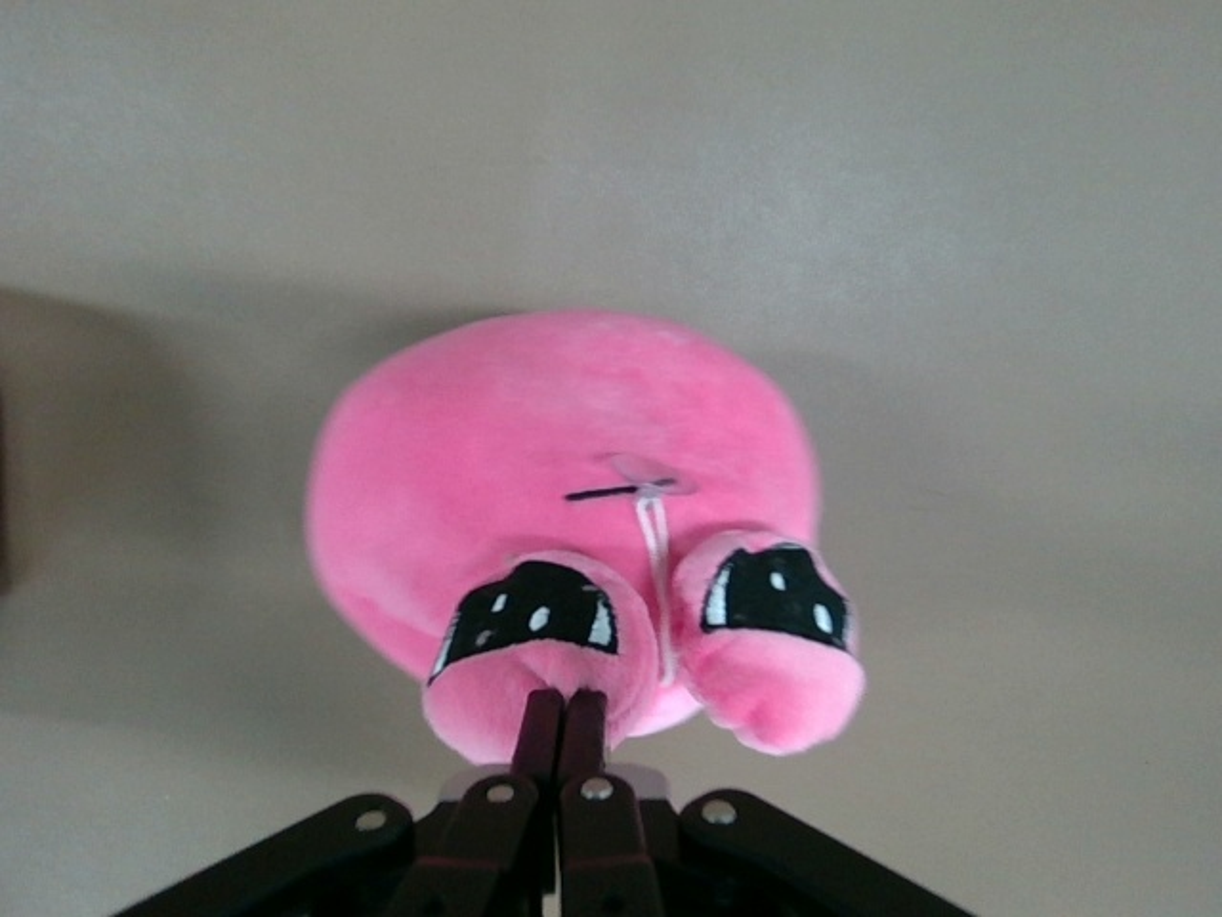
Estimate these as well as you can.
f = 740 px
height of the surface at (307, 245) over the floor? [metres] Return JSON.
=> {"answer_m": 0.000}
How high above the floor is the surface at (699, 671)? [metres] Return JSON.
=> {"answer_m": 0.238}
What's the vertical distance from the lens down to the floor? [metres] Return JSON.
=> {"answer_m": 0.398}
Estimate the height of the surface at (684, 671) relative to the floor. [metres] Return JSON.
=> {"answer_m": 0.236}
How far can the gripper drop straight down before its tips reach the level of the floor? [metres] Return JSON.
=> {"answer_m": 0.255}
